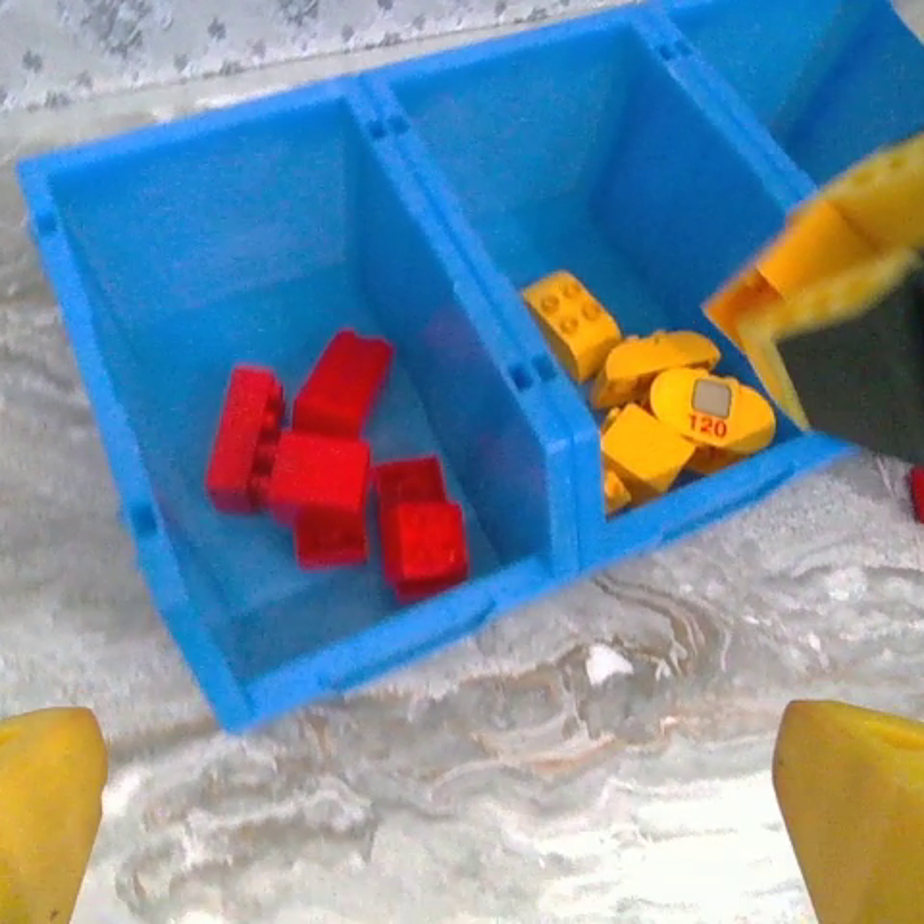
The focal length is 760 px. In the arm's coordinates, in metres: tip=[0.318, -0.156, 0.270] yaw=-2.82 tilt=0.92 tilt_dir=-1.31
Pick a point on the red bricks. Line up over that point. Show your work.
Red bricks: at (330, 472)
Where the gripper would land: (389, 818)
Offset right in the image ≈ -0.029 m
Offset up in the image ≈ 0.130 m
Image right, in the arm's axes = (cos(yaw), sin(yaw)) = (cos(-2.82), sin(-2.82)) = (-0.949, -0.316)
Image up, in the arm's axes = (-sin(yaw), cos(yaw)) = (0.316, -0.949)
Move = offset right · image right + offset up · image up = -0.029 · (-0.949, -0.316) + 0.130 · (0.316, -0.949) = (0.069, -0.114) m
Target = tip + move = (0.318, -0.156) + (0.069, -0.114) = (0.387, -0.270) m
Distance to move = √(0.069² + (-0.114)²) = 0.133 m
Lined up before moving (within 0.02 m)? 0.133 ≥ 0.02, so no
